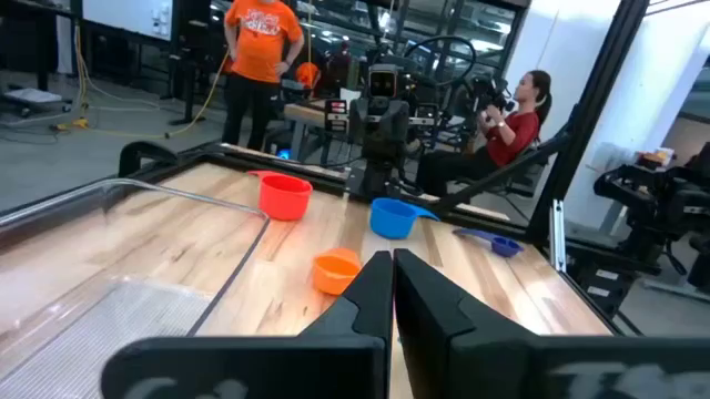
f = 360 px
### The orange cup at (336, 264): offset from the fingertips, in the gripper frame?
39mm to the left, 173mm down, 305mm forward

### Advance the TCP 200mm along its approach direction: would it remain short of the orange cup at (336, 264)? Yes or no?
yes

